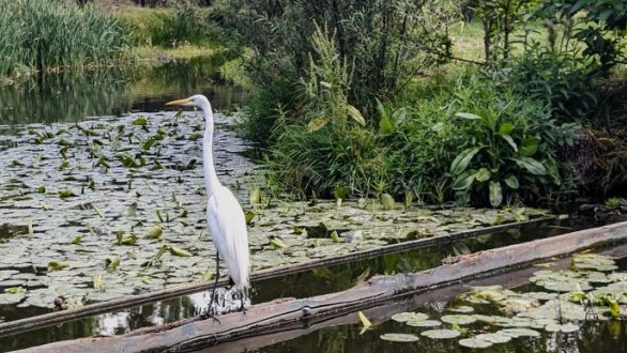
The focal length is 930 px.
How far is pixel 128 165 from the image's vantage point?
9971 millimetres

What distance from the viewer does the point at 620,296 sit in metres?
5.57

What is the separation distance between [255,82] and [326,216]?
394cm

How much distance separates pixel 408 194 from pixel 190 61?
2115 cm

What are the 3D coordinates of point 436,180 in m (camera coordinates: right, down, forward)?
(1.09, 0.03, 8.47)

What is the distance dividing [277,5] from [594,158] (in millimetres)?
4067

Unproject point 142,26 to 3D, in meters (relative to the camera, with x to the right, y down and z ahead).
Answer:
(-5.80, -5.11, 31.21)

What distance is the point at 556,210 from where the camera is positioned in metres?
8.28

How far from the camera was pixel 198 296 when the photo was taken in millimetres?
5948

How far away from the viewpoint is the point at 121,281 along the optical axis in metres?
5.67

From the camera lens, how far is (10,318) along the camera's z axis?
5183 mm

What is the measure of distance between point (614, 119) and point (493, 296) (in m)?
4.11

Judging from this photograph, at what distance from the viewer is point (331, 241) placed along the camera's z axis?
6803 millimetres

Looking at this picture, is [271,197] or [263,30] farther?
[263,30]

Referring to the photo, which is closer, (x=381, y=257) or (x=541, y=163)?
(x=381, y=257)

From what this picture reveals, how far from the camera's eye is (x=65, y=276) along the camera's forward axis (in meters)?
5.81

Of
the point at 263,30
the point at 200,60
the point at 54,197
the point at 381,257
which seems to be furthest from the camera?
the point at 200,60

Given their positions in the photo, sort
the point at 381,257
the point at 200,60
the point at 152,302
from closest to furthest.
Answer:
the point at 152,302 < the point at 381,257 < the point at 200,60

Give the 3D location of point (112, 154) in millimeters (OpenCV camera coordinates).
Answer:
(-2328, -251, 10683)

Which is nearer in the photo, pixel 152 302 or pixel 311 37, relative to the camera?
pixel 152 302

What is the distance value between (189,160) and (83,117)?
182 inches

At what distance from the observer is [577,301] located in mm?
5495

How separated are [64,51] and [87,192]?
50.9 feet
